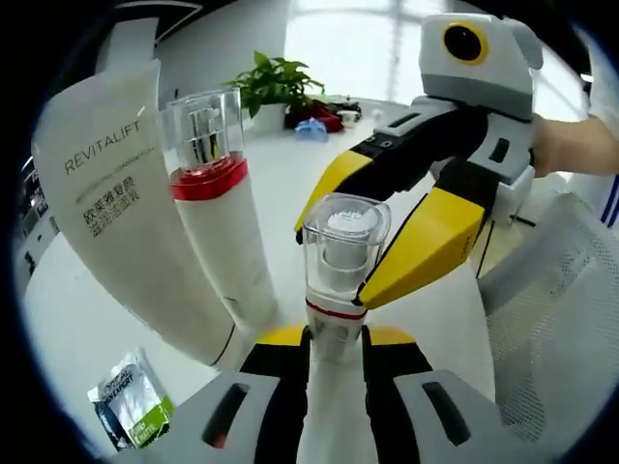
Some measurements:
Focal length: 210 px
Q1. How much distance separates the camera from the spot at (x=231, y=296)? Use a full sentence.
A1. The range from the camera to the spot at (x=231, y=296) is 0.12 metres.

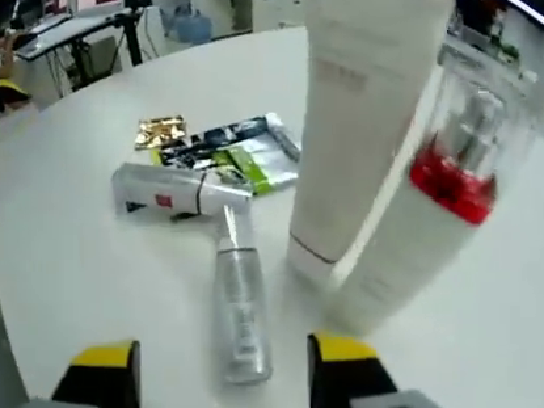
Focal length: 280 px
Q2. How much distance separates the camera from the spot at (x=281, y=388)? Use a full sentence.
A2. The range from the camera to the spot at (x=281, y=388) is 0.14 metres.

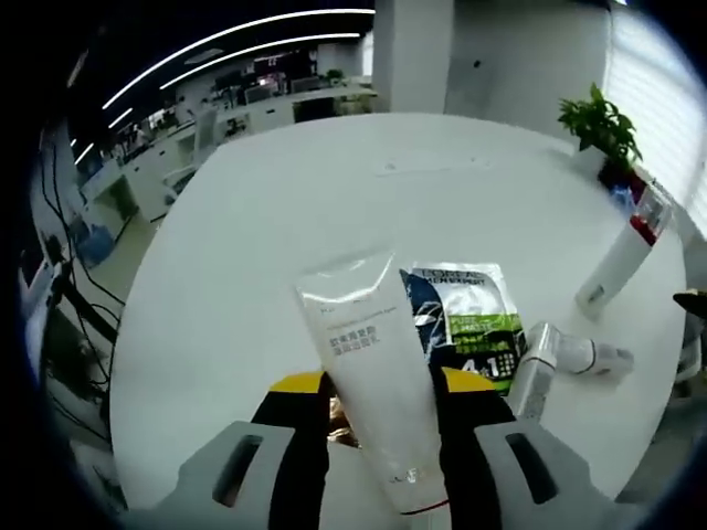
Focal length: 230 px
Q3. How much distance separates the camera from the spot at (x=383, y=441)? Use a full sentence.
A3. The range from the camera to the spot at (x=383, y=441) is 0.09 metres.

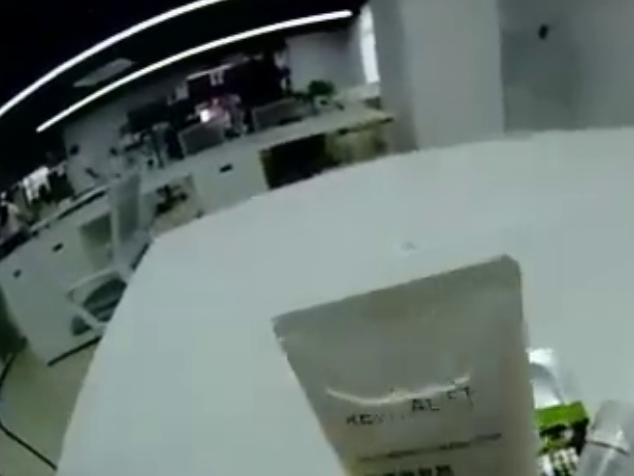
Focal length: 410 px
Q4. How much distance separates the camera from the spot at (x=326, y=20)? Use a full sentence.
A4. The range from the camera to the spot at (x=326, y=20) is 5.46 metres.

